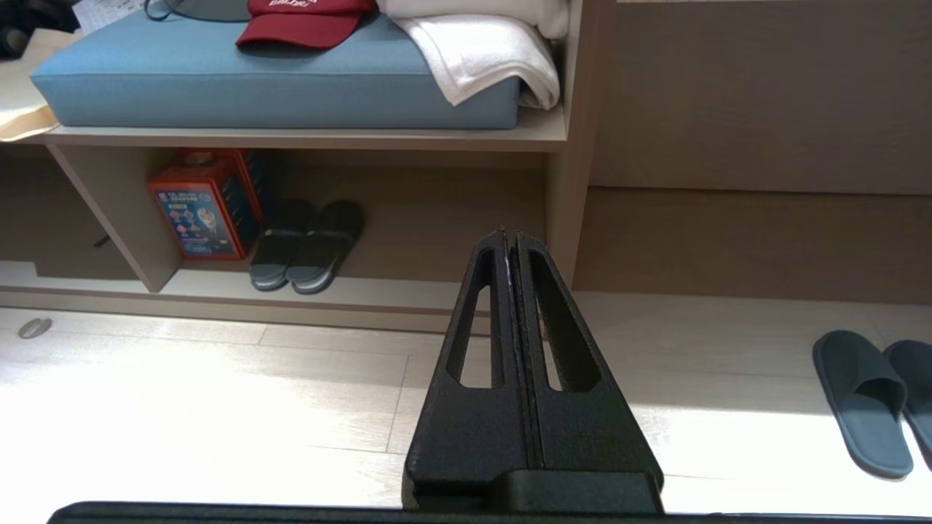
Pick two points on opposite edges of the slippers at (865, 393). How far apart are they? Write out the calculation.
Real size ≈ 26.2 cm
Opposite edges: (840, 330), (900, 478)
Size in pixels = √((900 − 840)² + (478 − 330)²) = 160 px
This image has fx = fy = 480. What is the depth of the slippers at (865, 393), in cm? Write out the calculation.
Distance = focal length × real size / size in pixels = 480 × 26.2 / 160 = 78.6 cm
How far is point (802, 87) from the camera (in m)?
1.059
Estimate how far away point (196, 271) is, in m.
1.000
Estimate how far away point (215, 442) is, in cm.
80.3
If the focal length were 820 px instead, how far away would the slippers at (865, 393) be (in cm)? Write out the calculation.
Distance = focal length × real size / size in pixels = 820 × 26.2 / 160 = 134.3 cm
